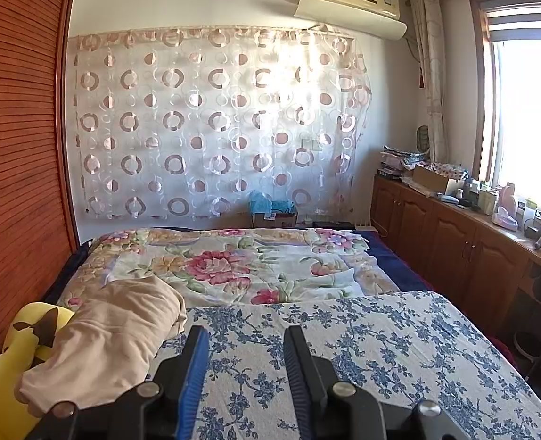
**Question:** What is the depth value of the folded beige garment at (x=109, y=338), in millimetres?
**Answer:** 298 millimetres from the camera.

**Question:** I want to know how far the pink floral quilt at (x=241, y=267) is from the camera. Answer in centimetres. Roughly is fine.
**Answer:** It's roughly 117 centimetres from the lens.

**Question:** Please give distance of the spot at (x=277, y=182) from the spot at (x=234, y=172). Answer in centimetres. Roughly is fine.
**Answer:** 33 centimetres

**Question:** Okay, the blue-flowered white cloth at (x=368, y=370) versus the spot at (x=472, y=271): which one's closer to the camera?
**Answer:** The blue-flowered white cloth at (x=368, y=370) is closer to the camera.

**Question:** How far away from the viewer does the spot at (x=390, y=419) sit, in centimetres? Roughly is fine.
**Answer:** 6 centimetres, roughly.

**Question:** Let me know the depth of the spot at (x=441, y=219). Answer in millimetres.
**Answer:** 1573 millimetres from the camera.

